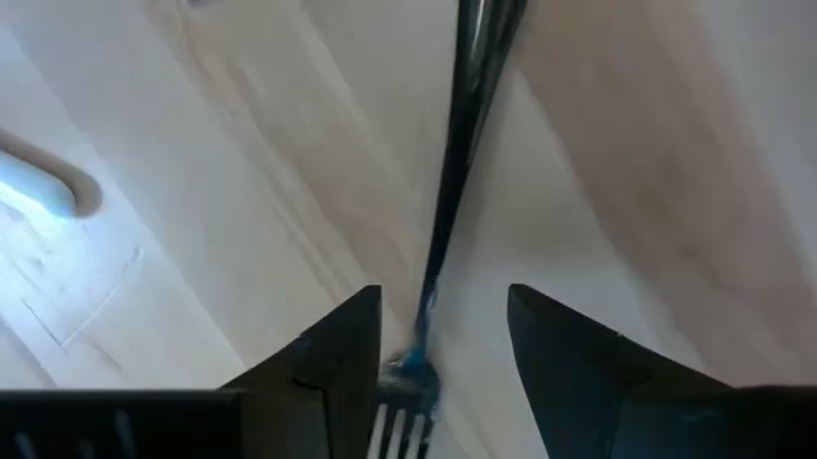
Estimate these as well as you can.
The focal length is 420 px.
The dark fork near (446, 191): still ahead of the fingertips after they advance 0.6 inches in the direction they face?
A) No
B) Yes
B

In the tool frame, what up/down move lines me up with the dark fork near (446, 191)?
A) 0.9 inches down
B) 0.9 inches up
B

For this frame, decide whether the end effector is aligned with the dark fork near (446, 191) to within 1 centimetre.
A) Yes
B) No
B

